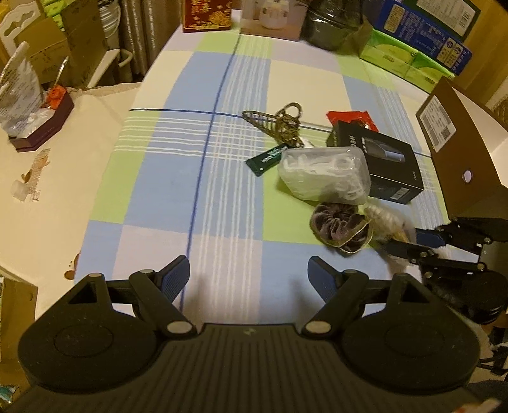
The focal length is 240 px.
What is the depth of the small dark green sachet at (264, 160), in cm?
29.3
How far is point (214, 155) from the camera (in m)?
0.277
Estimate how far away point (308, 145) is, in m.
0.267
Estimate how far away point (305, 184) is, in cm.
23.0
